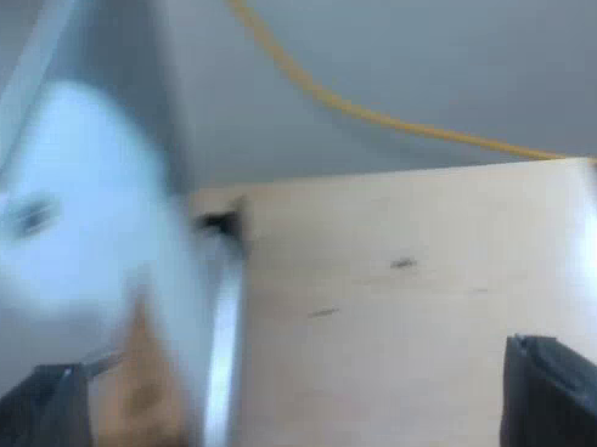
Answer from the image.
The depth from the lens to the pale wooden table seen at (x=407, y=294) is 0.553 meters.
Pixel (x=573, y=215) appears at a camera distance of 0.593 meters.
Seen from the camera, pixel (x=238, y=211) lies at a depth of 0.570 meters.
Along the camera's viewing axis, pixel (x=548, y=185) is 0.616 meters out.
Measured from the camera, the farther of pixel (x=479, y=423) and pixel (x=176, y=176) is pixel (x=479, y=423).
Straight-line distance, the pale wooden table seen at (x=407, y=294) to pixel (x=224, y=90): 0.614 meters.
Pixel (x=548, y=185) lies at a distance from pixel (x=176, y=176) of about 0.346 meters.
